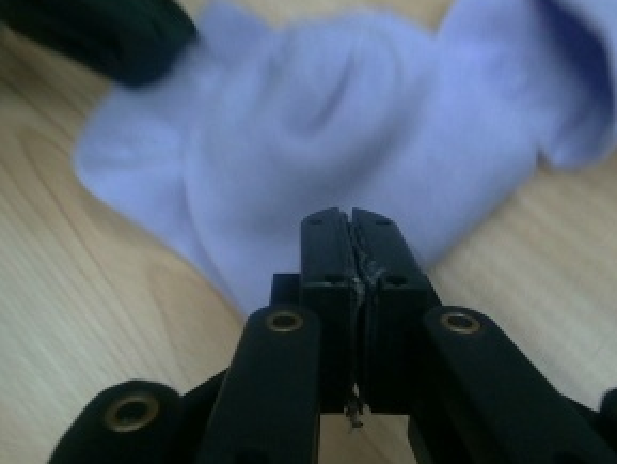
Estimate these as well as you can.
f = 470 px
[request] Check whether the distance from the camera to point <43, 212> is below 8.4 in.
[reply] yes
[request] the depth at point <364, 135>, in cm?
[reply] 11.4
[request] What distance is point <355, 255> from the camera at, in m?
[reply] 0.087
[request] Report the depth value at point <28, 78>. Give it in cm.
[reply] 14.0
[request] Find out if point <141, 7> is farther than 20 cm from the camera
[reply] no
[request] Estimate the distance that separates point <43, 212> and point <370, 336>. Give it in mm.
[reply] 98
